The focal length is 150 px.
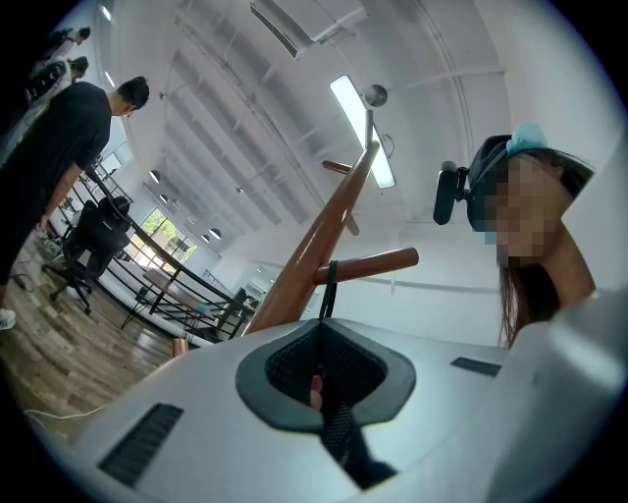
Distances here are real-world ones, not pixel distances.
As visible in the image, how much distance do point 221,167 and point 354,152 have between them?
11.373ft

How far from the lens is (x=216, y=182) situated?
3.817 metres

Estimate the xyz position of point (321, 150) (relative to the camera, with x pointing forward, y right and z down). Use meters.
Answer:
(1.990, 0.088, -1.484)

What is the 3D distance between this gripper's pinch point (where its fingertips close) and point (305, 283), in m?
0.031

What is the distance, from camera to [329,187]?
247.8cm

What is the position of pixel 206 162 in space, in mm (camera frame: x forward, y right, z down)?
(3358, -3160, -2515)

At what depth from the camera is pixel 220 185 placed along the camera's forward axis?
3899 millimetres

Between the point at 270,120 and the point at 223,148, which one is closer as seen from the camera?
the point at 270,120

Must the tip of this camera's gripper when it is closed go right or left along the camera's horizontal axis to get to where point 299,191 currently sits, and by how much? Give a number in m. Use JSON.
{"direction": "left", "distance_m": 0.346}

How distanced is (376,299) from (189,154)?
5.727 metres

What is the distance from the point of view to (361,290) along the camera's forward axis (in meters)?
1.774

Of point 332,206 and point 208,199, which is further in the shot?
point 208,199

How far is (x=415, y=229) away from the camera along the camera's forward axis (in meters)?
1.855

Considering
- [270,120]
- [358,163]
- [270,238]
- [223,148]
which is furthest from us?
[270,238]

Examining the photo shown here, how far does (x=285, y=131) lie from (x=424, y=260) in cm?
264.5

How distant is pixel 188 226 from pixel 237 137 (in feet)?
15.378

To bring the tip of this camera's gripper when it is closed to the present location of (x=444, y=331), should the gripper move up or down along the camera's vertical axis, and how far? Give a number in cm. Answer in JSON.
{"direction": "down", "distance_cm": 72.8}

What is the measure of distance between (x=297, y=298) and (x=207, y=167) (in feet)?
17.337

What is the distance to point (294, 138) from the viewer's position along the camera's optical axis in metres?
1.966

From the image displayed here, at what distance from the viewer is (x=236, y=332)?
2.242 m

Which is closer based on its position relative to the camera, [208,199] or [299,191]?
[299,191]

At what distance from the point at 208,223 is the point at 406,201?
6.806m

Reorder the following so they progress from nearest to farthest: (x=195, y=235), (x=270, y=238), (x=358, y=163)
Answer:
1. (x=358, y=163)
2. (x=270, y=238)
3. (x=195, y=235)

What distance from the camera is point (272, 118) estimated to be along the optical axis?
68.47 inches

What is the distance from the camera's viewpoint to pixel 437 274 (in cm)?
136.6

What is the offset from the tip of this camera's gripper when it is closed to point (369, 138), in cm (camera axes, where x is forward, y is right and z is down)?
(15.4, 10.8, -29.3)

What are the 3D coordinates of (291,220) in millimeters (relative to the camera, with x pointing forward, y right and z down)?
(3913, -636, -773)
